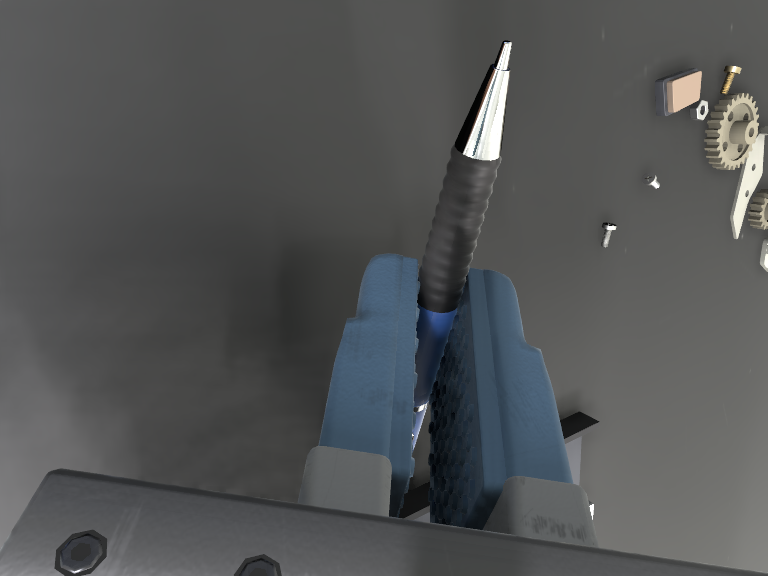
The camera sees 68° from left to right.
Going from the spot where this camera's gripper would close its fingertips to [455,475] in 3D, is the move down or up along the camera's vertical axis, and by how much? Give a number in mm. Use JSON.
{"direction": "down", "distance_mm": 22}

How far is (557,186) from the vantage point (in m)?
0.190

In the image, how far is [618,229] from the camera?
213 mm

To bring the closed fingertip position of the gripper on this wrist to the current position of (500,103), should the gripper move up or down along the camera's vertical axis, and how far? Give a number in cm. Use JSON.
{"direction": "up", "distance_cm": 3.9}

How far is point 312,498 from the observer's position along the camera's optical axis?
71mm

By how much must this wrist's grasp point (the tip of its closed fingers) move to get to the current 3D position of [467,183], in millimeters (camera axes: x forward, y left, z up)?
(-33, -5, 27)

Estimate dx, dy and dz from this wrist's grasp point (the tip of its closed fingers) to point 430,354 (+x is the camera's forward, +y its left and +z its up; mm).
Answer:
(-7, -1, -6)

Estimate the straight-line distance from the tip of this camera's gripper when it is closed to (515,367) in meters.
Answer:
0.037

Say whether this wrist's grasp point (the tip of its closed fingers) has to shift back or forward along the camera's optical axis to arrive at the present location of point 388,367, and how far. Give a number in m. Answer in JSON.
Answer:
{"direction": "back", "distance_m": 0.039}

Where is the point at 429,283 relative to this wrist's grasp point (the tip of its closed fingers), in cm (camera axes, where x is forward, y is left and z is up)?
(-1.8, 0.0, 1.0)

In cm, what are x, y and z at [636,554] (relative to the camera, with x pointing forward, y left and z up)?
(6.7, -3.0, -3.1)

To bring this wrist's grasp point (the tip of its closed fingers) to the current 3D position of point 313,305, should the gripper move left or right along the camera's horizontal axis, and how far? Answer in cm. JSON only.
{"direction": "left", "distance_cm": 2.8}

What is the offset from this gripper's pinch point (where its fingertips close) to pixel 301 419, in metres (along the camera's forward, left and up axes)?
(0.028, 0.033, -0.028)

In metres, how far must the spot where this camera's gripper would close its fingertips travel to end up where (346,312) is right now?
0.034

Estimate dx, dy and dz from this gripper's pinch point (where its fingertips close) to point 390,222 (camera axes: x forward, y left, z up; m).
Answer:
(0.028, 0.008, 0.027)

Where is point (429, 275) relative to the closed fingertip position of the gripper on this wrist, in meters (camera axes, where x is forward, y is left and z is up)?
(-0.019, 0.000, 0.011)

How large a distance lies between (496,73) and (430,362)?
0.063 m

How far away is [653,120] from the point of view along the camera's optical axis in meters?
0.208
